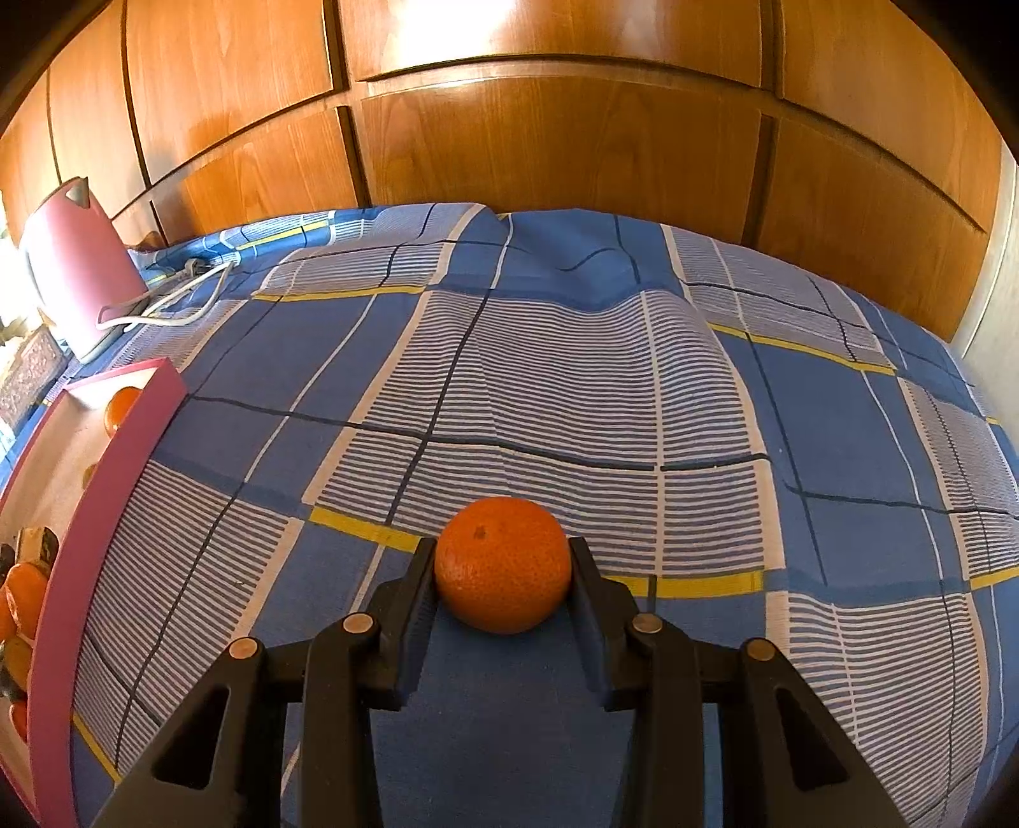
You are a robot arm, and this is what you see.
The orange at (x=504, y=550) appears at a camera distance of 96 millimeters.
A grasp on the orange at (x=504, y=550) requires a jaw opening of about 36 millimeters.
